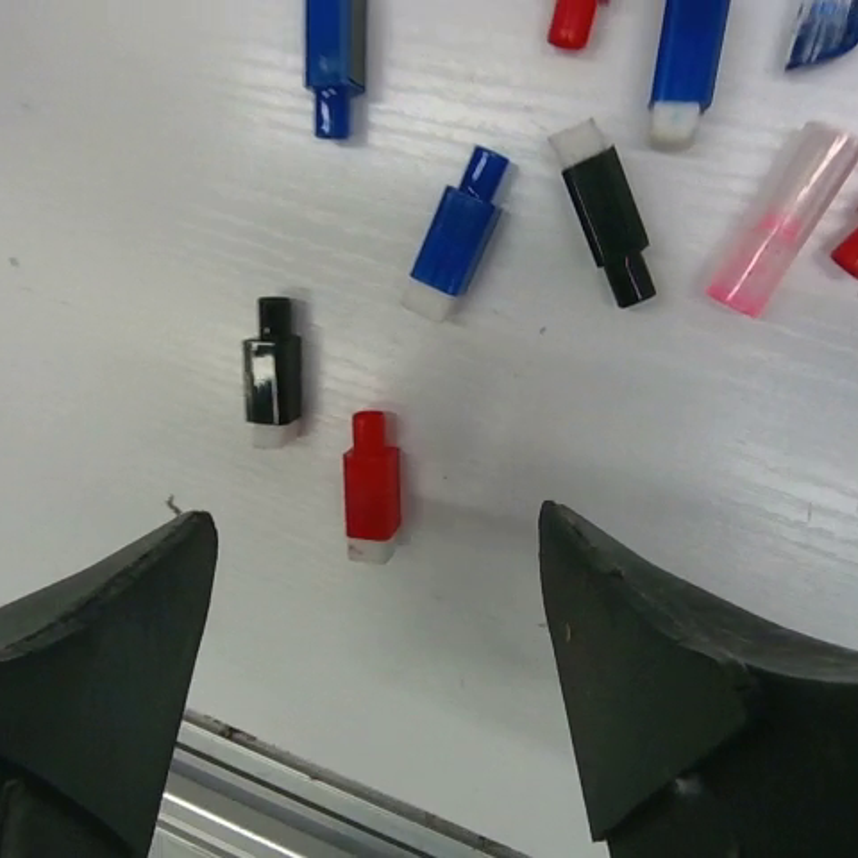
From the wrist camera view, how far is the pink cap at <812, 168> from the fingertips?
11.5 centimeters
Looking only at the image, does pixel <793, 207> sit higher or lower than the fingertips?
higher
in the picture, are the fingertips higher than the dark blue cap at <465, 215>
no
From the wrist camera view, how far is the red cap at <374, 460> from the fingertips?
3.7 centimeters
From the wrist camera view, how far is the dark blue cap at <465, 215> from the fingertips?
7.3 centimeters
